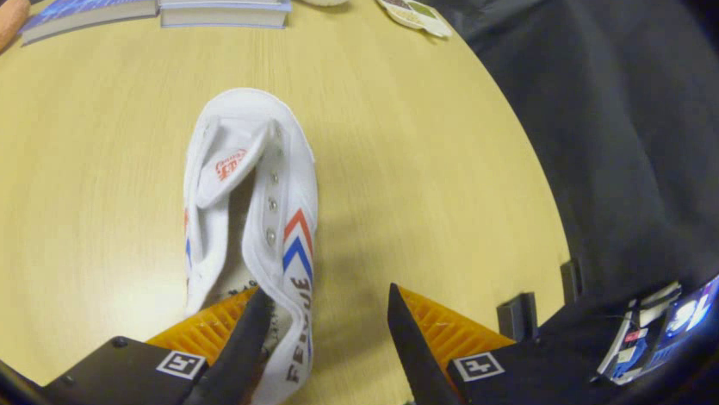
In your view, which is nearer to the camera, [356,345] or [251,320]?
[251,320]

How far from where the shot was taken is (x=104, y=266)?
0.438 ft

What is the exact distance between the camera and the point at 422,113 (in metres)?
0.338

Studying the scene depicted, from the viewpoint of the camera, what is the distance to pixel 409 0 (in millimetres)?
475

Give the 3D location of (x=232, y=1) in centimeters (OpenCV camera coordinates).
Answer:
(-15.0, -27.8, 23.1)

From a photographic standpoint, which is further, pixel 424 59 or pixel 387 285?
pixel 424 59

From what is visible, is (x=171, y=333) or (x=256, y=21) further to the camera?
(x=256, y=21)

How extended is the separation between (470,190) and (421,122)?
0.361 ft

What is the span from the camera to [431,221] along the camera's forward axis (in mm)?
265

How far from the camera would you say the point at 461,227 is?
0.911ft

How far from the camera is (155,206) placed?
16.9 cm

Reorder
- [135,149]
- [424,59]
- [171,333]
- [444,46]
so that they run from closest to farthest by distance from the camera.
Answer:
1. [171,333]
2. [135,149]
3. [424,59]
4. [444,46]

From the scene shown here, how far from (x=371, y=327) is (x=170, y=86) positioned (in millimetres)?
310

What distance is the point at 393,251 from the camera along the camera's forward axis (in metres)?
0.234

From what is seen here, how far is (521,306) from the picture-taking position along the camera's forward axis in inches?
9.89

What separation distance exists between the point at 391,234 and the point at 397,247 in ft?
0.045

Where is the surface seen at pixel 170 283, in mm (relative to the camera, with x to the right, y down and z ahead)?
(-126, 65, 153)

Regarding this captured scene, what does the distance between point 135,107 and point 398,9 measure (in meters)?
0.494

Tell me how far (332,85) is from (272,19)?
0.145 metres

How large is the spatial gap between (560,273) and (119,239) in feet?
1.665

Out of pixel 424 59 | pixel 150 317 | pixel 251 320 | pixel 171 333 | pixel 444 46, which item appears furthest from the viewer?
pixel 444 46

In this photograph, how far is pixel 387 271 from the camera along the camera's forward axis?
0.734 ft

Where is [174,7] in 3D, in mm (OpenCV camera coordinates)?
(-215, -263, 198)
